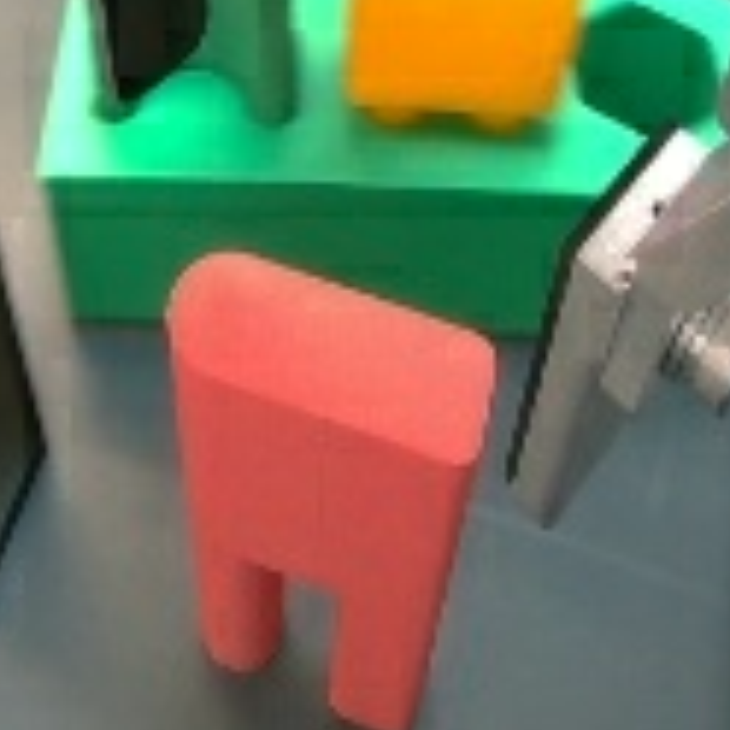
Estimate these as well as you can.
For the spot at (232, 432) and the spot at (103, 674), which is farther from the camera?
the spot at (103, 674)
For the spot at (550, 261) and the spot at (314, 573), which is farther from the camera?
the spot at (550, 261)
For the spot at (291, 521) and the spot at (603, 161), which is farther from the camera?
the spot at (603, 161)
How much distance separates the camera from the spot at (685, 550)? Report lengths in millimeters. A rough figure will do.
approx. 277 mm
Say how far the spot at (603, 161) is from the spot at (685, 550). Report lengths in millimeters. A rough figure will do.
approx. 89 mm
The spot at (291, 521) and the spot at (550, 261): distance? Report lengths in millimeters. A rough figure will do.
approx. 130 mm
Please determine how far apart the spot at (314, 573) and the spot at (232, 432) are. Report lengths in millimeters. A rough figure will do.
approx. 37 mm
